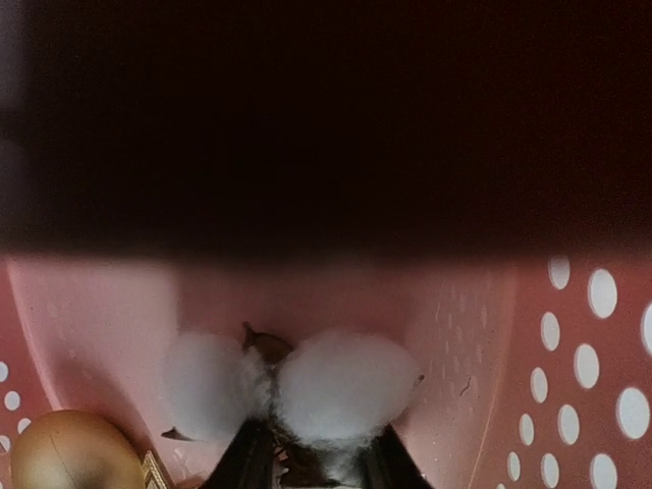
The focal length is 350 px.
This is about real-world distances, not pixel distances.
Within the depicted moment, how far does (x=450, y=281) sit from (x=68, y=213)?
123 mm

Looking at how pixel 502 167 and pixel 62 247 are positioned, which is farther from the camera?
pixel 62 247

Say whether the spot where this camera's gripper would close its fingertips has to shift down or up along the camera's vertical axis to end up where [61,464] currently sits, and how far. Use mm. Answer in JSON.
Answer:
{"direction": "down", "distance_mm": 33}

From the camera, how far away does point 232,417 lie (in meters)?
0.09

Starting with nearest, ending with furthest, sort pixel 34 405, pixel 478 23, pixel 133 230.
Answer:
pixel 478 23, pixel 133 230, pixel 34 405

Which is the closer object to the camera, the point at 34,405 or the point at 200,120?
the point at 200,120

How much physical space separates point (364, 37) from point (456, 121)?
3.1 centimetres

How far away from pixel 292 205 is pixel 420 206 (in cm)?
3.2

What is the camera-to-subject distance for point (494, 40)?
72mm

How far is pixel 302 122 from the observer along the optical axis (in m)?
0.08

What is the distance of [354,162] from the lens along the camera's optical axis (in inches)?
3.33

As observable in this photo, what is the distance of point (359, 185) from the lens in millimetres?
86

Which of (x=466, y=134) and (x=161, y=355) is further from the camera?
(x=161, y=355)

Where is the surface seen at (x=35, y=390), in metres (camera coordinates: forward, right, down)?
(0.120, -0.137, 0.070)

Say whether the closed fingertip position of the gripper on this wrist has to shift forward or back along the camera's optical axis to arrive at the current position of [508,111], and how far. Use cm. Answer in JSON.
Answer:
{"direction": "back", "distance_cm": 1.7}

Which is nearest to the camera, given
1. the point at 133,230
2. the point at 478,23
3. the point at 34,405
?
the point at 478,23

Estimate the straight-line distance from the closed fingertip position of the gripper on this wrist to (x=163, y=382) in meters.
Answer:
0.05

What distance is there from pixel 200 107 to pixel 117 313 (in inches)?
2.86

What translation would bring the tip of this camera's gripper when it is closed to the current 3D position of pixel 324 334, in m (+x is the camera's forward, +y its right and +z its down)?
(0.001, 0.002, -0.028)

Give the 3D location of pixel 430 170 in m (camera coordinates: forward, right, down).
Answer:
(0.082, 0.027, -0.018)

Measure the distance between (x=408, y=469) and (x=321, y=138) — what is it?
79 mm

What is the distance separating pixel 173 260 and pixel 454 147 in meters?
0.08

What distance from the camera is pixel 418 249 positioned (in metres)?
0.09

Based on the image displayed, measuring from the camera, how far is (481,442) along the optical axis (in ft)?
0.32

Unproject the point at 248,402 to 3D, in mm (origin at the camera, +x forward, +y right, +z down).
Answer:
(88, -19, 43)

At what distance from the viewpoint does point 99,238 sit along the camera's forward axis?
100 millimetres

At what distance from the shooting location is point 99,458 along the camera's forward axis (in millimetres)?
104
